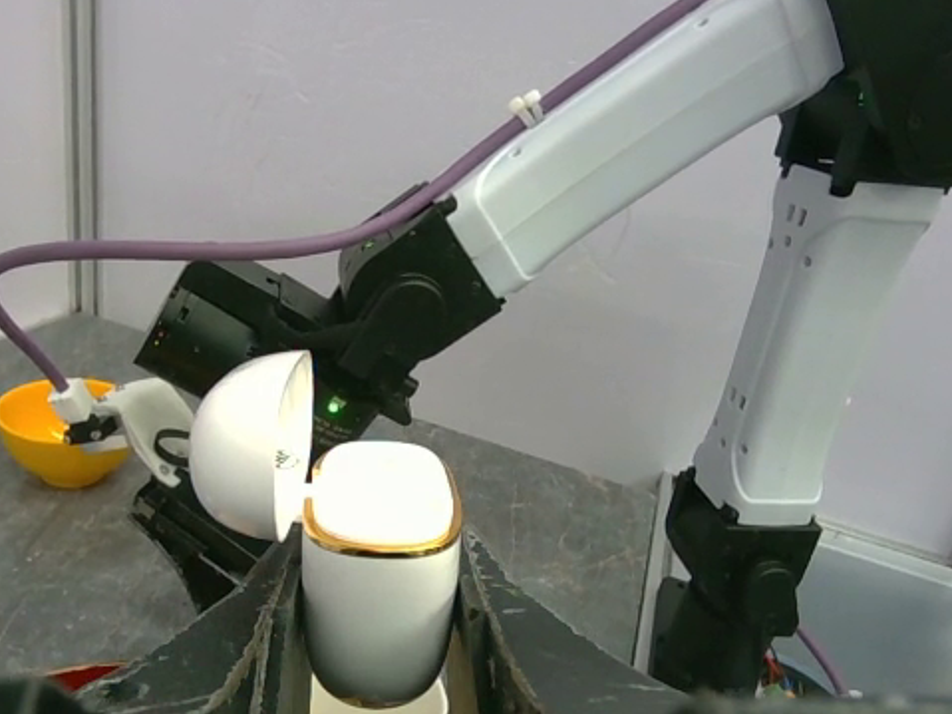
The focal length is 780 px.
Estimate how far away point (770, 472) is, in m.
0.439
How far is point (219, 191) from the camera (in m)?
0.871
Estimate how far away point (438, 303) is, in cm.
34.6
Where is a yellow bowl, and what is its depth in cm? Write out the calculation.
Location: (30, 428)
Edges: (3, 396), (100, 479)
Span in pixels = sqrt((100 - 3)^2 + (479 - 396)^2) = 128 px
True span: about 10.1 cm
Depth = focal length * true span / span in pixels = 780 * 10.1 / 128 = 61.5 cm
